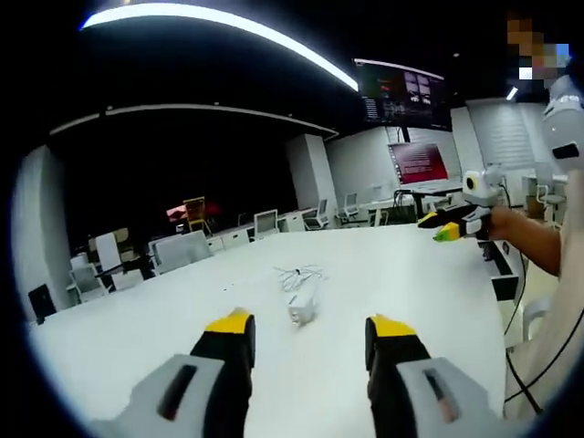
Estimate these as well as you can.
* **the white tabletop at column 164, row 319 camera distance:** 0.329 meters.
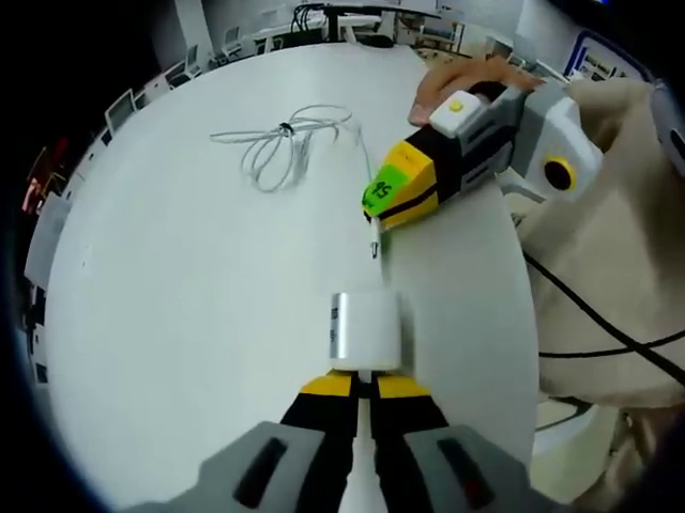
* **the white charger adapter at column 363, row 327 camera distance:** 0.097 meters.
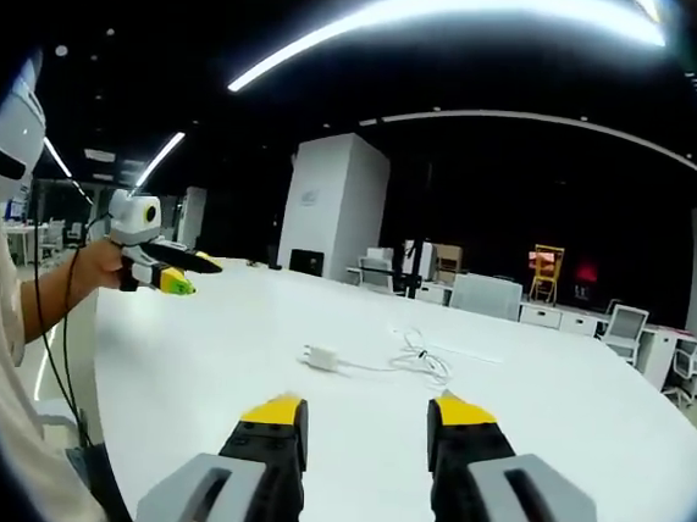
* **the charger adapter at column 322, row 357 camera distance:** 0.351 meters.
